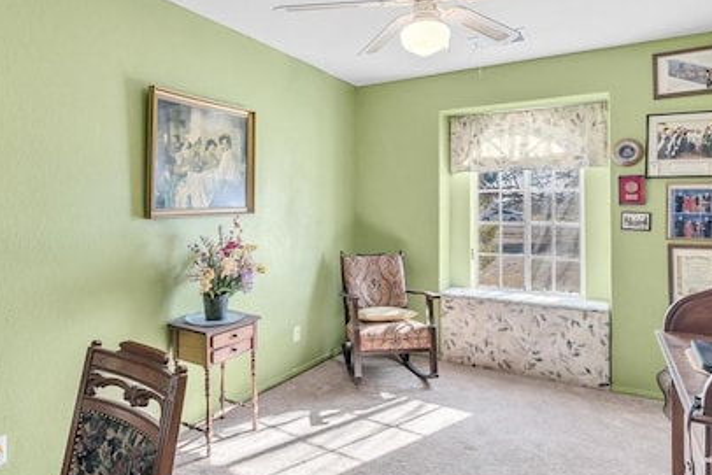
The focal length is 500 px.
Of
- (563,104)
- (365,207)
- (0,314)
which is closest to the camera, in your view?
(0,314)

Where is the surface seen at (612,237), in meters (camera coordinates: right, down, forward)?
(1.88, -0.02, 3.83)

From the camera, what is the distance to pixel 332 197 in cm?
445

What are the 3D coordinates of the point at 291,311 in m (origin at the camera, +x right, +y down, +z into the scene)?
(-0.51, 0.57, 3.96)

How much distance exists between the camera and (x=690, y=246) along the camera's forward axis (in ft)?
11.8

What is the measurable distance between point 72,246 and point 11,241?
29cm

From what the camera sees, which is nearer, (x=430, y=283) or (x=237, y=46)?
(x=237, y=46)

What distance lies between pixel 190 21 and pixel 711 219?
3620 millimetres

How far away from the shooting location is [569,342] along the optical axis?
3.96 m

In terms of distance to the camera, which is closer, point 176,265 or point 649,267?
point 176,265

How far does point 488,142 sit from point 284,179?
6.00 ft

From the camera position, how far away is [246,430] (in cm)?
307

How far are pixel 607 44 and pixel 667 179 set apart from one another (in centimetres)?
104

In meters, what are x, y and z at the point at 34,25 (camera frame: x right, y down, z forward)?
(-1.43, -0.94, 2.08)

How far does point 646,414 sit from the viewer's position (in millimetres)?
3453

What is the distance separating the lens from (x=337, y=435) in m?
3.05

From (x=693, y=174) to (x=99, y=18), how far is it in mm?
3817

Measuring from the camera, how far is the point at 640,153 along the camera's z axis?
12.1 ft

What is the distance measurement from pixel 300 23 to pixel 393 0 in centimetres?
114

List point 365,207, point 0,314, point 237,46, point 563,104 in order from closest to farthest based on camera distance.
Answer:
point 0,314, point 237,46, point 563,104, point 365,207

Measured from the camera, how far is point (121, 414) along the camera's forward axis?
1.31 meters

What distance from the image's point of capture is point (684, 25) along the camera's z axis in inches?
128

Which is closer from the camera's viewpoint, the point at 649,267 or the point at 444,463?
the point at 444,463
